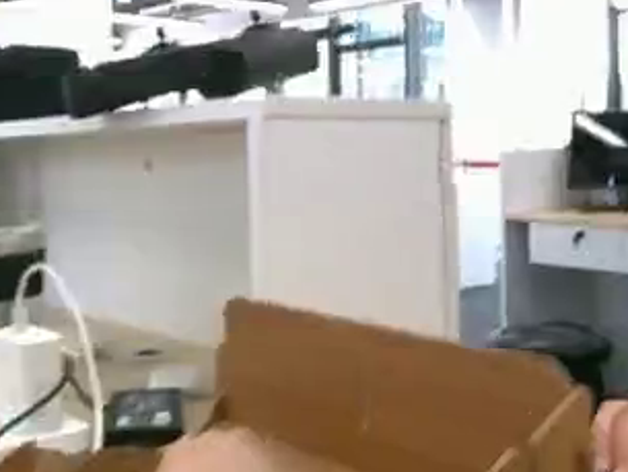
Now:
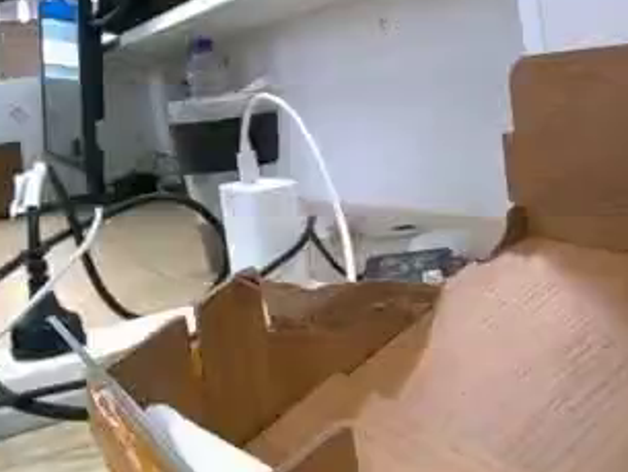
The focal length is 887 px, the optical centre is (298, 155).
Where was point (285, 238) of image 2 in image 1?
[47, 383]
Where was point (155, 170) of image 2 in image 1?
out of view
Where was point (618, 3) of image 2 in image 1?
[323, 216]
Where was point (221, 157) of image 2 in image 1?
out of view
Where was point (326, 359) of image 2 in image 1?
out of view
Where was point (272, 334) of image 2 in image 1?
out of view
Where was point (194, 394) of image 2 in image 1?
out of view
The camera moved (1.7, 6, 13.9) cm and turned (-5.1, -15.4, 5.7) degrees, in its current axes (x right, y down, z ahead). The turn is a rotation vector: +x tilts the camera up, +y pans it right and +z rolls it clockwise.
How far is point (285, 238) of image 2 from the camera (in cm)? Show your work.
In image 1: (47, 383)
Lens distortion: small
With the camera's turn undone = (47, 383) rotated by (5.1, 15.4, -5.7) degrees = (312, 305)
Parallax in y = 305 - 238 = 67 px
Pixels from centre = 305 - 155 = 150 px
Depth = (focal length · move down - pixels from centre · move ahead) / parallax = (887 · 6 - 150 · 13.9) / 67 = (5322 - 2085) / 67 = 3237 / 67 = 48.3 cm
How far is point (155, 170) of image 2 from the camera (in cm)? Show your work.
In image 1: out of view, so can't triangulate
Estimated depth ≈ 163.7 cm
